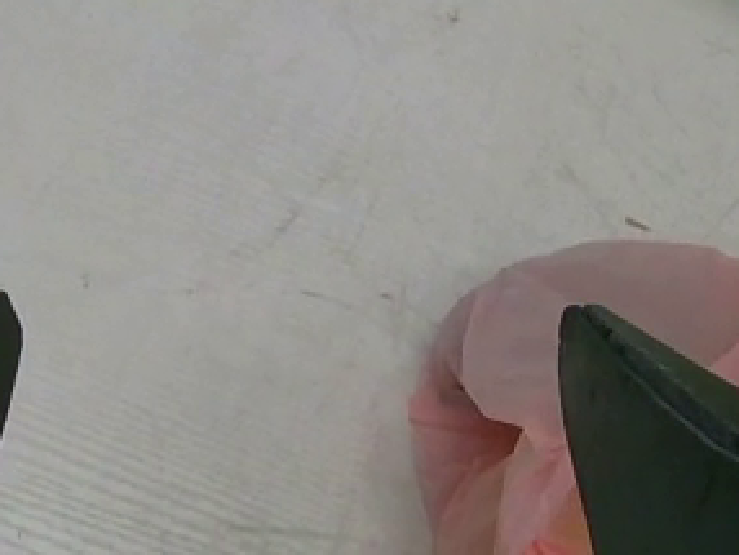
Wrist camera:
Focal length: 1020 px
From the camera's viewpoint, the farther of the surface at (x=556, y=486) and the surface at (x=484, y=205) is the surface at (x=484, y=205).
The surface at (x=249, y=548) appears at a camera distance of 34.2 centimeters.
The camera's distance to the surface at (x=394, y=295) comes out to 39.4 centimeters.
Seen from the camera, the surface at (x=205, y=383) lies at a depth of 35.8 centimeters.
